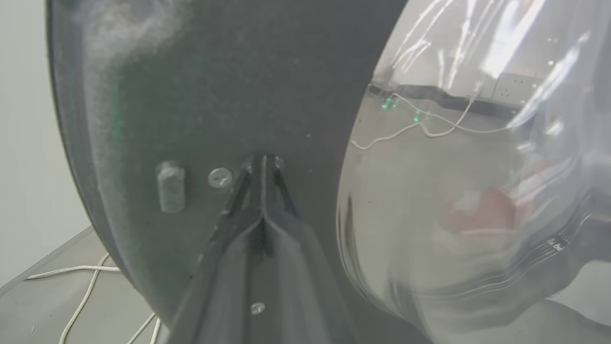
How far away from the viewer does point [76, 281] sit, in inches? 28.7 inches from the camera.
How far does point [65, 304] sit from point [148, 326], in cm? They're about 21.2 centimetres apart.
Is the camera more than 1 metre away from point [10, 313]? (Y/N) N.
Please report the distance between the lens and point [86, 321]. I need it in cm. The camera is 65.3 centimetres from point [86, 321].
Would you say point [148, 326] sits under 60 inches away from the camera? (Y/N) Y.
